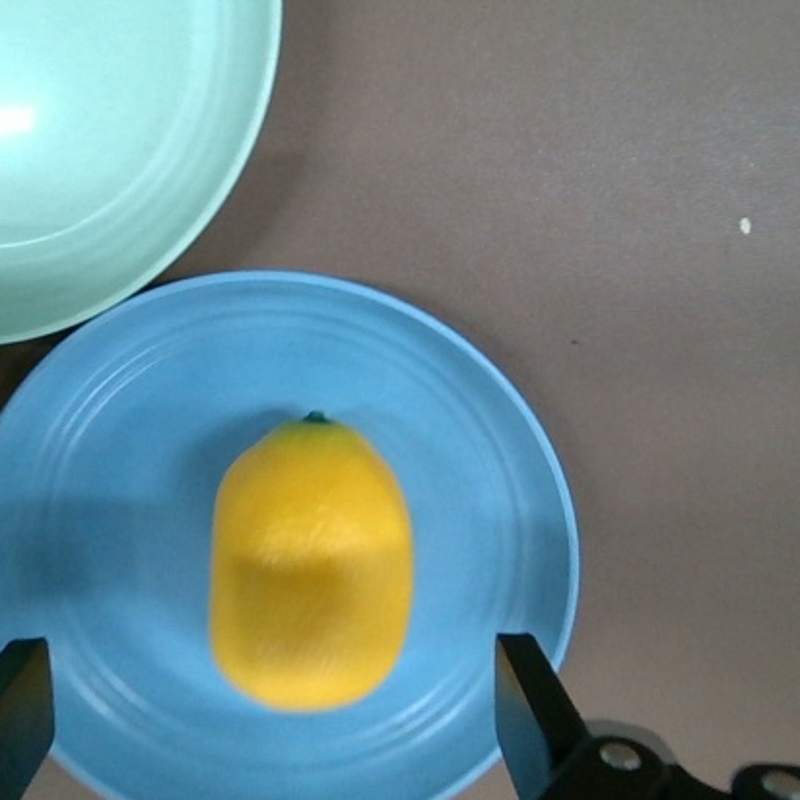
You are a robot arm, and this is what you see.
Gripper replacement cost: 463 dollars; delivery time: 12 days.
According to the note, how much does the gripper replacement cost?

The gripper replacement costs 463 dollars.

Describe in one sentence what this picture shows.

A lemon with a green tip rests on a blue plate beside a pale green plate on a brownish-grey surface, with black gripper jaws at the bottom edge.

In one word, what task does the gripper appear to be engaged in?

Grasping

How much jaw opening does the lemon seen at (313, 564) require?

Looks like 58 millimeters.

Give me a length estimate for the lemon seen at (313, 564).

around 86 millimeters

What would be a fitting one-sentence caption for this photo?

A yellow lemon sits on a blue plate between the black jaws of a gripper.

